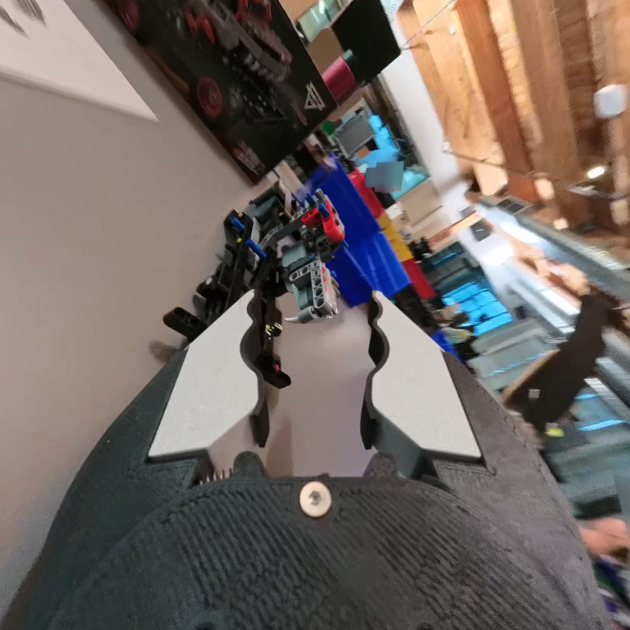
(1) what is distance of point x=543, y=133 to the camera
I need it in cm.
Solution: Approx. 362.3 cm.
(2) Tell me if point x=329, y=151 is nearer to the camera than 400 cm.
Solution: Yes.
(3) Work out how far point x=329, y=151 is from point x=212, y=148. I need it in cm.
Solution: Approx. 286.8 cm.
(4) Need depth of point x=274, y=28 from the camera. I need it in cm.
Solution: Approx. 27.6 cm.
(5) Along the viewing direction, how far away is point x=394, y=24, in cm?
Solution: Approx. 476.8 cm.
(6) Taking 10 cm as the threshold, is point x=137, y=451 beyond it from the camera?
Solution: No.
